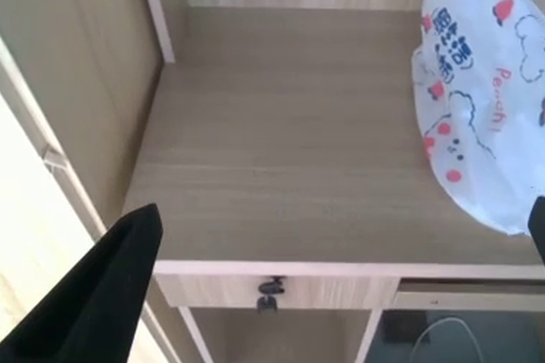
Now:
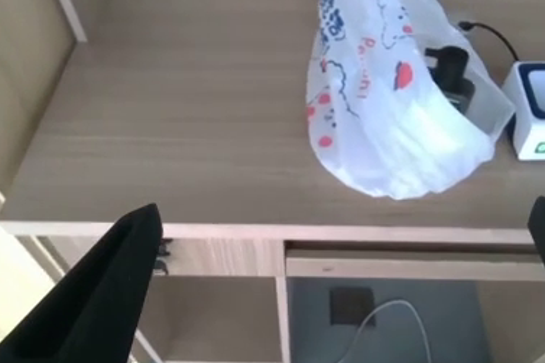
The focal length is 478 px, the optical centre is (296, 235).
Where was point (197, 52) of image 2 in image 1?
[291, 75]
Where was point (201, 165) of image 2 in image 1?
[317, 198]
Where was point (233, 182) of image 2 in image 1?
[353, 217]
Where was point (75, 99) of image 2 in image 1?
[173, 124]
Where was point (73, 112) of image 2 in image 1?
[172, 139]
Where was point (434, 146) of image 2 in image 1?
out of view
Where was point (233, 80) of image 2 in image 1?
[333, 105]
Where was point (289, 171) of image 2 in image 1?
[409, 204]
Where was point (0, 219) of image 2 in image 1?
hidden
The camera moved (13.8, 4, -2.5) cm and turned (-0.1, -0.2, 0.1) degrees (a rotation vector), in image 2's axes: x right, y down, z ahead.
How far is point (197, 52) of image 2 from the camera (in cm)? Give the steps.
In image 1: (291, 75)
Lens distortion: small
Corrected for the turn = (291, 75) rotated by (0.1, 0.2, -0.1) degrees = (292, 74)
Shift in x = 292 - 197 = 95 px
Pixels from centre = 292 - 296 = -4 px
Depth = (focal length · move right - pixels from centre · move ahead) / shift = (478 · 13.8 - (-4) · (-2.5)) / 95 = (6596.4 - 10) / 95 = 6586.4 / 95 = 69.3 cm
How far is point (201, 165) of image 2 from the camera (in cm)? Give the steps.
In image 1: (317, 198)
Lens distortion: small
Corrected for the turn = (317, 198) rotated by (0.1, 0.2, -0.1) degrees = (319, 197)
Shift in x = 319 - 201 = 118 px
Pixels from centre = 319 - 296 = 23 px
Depth = (focal length · move right - pixels from centre · move ahead) / shift = (478 · 13.8 - 23 · (-2.5)) / 118 = (6596.4 - (-57.5)) / 118 = 6653.9 / 118 = 56.4 cm
